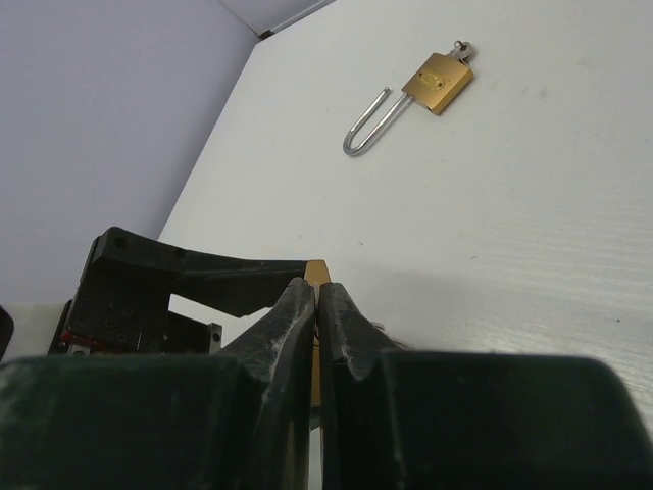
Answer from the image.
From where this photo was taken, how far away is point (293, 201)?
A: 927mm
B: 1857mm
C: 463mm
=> C
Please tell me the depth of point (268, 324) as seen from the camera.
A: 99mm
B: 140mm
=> A
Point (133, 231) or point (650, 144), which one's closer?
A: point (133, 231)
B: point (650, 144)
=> B
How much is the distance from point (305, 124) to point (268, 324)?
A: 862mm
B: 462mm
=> B
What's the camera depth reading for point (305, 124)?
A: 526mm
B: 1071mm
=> A
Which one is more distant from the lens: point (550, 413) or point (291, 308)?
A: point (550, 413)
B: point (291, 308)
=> B
